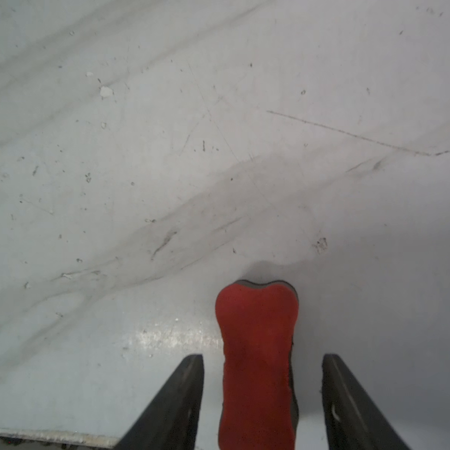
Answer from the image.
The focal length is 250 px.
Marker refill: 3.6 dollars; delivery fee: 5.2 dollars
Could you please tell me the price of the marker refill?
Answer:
3.6 dollars
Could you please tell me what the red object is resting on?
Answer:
a pale marbled surface
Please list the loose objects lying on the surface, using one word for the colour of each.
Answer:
red
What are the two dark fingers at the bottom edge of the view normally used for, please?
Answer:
gripping objects
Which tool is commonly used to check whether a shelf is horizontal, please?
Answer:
a spirit level
